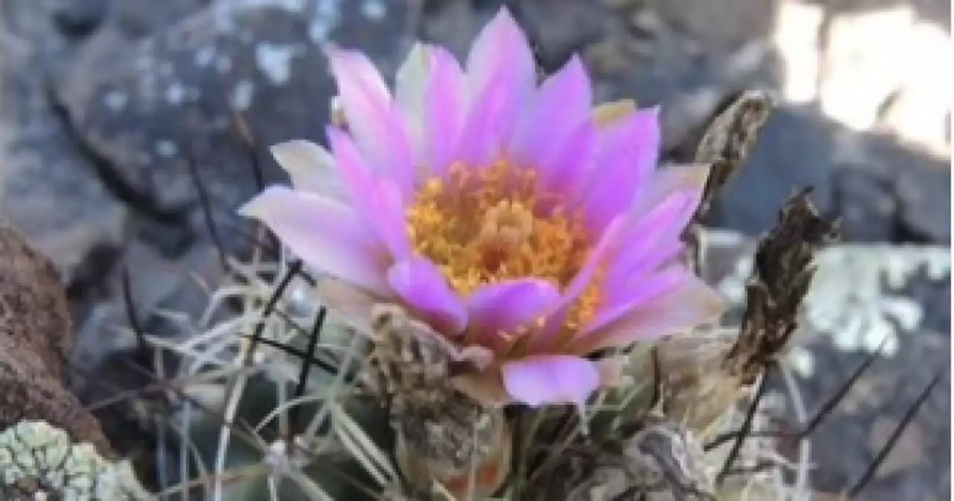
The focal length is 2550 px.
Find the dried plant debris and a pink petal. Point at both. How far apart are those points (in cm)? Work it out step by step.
Dried plant debris: at (779, 285), depth ≈ 26.8 cm
Pink petal: at (658, 317), depth ≈ 25.3 cm
Gap in the image plane ≈ 1.4 cm
Depth gap = 26.8 − 25.3 = 1.5 cm
Straight-line distance = √(gap in the image plane² + depth gap²) = √(1.4² + 1.5²) = 2.1 cm
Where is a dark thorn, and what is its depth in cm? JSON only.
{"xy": [817, 414], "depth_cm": 31.8}
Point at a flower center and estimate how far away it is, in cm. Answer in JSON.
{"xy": [499, 230], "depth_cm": 25.6}
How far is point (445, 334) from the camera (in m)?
0.249
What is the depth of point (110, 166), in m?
0.445
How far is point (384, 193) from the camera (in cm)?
24.4
